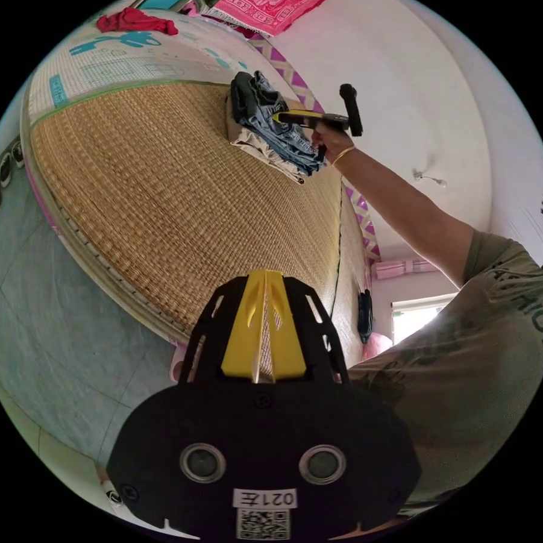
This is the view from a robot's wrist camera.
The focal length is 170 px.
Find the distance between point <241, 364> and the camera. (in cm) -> 6.4
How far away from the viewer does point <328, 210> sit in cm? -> 91.3
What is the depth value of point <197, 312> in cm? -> 22.7
